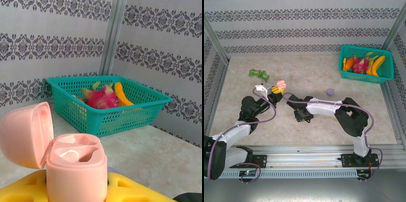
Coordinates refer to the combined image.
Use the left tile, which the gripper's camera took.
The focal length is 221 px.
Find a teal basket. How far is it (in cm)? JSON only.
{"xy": [124, 117], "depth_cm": 62.0}
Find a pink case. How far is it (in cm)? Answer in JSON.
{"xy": [74, 184], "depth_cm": 6.5}
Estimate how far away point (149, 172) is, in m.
0.510
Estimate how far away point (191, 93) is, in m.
0.725
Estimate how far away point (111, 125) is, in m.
0.609
